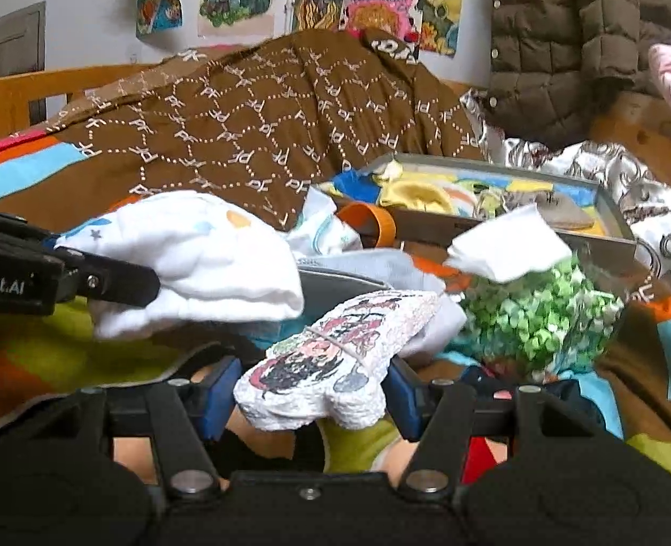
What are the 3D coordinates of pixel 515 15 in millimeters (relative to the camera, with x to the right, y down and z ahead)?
(452, -649, 767)

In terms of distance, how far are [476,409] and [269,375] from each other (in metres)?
0.06

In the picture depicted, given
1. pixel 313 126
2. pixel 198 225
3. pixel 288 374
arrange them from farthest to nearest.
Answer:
pixel 313 126
pixel 198 225
pixel 288 374

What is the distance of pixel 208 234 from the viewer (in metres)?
0.17

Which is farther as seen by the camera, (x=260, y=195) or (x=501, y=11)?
(x=501, y=11)

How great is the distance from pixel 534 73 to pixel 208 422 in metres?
1.01

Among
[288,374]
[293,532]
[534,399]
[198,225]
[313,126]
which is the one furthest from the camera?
[313,126]

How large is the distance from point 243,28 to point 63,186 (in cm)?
104.7

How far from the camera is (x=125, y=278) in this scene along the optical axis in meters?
0.15

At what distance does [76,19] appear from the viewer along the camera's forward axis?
3.456ft

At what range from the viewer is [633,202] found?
0.52 meters

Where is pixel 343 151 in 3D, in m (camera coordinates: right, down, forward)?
(0.014, -0.204, 0.648)

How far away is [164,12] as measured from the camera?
1.04 meters

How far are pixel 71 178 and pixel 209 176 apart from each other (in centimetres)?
20.4

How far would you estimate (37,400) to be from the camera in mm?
170

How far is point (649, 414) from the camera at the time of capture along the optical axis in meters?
0.22

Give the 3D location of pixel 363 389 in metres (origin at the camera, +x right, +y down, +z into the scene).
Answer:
(0.008, 0.032, 0.106)

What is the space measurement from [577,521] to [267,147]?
637 mm

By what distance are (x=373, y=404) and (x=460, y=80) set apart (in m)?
1.31

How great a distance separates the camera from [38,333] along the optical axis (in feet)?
0.63

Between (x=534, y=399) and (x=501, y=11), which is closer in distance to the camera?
(x=534, y=399)

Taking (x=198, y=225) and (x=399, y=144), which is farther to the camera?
(x=399, y=144)

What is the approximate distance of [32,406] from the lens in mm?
165
